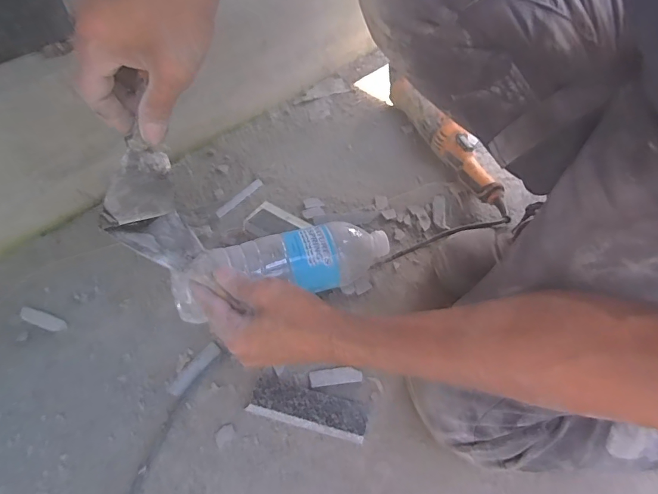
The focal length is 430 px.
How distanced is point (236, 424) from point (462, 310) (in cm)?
25.2

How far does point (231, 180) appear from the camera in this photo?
0.665 meters

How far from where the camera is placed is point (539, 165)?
0.445m

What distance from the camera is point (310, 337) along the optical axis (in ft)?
1.154

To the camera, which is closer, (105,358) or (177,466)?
(177,466)

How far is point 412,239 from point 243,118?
14.71 inches

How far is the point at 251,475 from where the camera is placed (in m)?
0.400

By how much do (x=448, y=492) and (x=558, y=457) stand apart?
11.1cm

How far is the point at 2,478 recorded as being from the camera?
15.26 inches

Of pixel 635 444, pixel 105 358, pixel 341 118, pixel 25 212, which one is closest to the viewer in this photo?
pixel 635 444

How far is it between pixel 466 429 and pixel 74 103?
0.540m

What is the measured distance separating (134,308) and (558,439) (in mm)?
451

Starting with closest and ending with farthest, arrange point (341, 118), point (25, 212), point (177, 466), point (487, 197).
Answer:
point (177, 466), point (25, 212), point (487, 197), point (341, 118)

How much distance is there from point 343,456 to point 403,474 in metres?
0.059

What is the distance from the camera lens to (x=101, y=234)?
22.62 inches

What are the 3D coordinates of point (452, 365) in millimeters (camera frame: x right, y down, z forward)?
(90, 86, 312)

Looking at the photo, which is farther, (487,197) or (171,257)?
(487,197)

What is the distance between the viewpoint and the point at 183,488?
391 mm

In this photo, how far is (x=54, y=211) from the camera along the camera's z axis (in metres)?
0.561

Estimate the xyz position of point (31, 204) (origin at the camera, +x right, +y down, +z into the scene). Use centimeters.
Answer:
(-36.8, -5.3, 53.3)

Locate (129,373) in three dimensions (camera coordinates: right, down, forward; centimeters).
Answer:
(-21.2, 13.4, 45.6)

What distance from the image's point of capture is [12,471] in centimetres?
39.2

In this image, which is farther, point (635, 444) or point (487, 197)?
point (487, 197)
